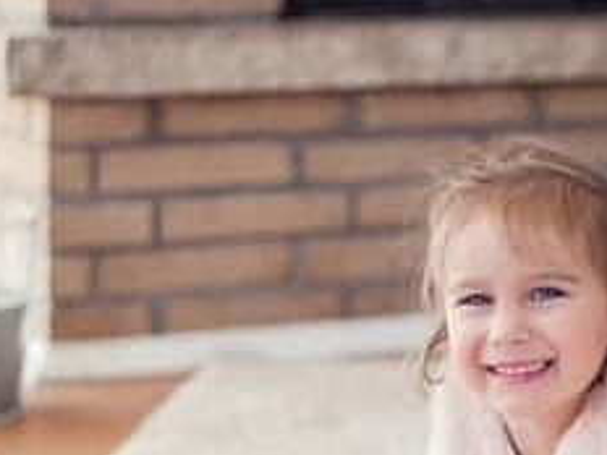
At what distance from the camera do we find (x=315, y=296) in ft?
10.3

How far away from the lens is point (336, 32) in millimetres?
2966

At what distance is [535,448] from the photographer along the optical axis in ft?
5.89

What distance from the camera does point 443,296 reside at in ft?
5.76

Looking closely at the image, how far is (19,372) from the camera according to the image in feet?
8.95

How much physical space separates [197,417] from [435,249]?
3.15 feet

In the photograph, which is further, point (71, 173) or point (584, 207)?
point (71, 173)

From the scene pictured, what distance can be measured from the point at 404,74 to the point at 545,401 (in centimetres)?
138

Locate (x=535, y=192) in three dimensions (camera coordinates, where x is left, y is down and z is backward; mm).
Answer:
(-187, -29, -1693)

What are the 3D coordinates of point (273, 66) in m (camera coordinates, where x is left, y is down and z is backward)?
(0.04, -0.22, -2.94)

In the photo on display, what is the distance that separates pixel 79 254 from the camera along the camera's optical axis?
9.71ft

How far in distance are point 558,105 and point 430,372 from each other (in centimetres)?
141

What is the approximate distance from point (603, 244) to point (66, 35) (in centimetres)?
128

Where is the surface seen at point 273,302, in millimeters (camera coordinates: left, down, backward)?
(44, 110, -3110)

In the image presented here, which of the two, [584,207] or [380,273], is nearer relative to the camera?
[584,207]

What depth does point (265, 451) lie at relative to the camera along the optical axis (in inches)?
97.0

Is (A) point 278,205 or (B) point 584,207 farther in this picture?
(A) point 278,205

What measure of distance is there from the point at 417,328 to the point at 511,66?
0.43 metres

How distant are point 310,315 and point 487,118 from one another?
0.41 meters

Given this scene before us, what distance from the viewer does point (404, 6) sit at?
125 inches

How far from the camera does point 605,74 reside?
10.3ft
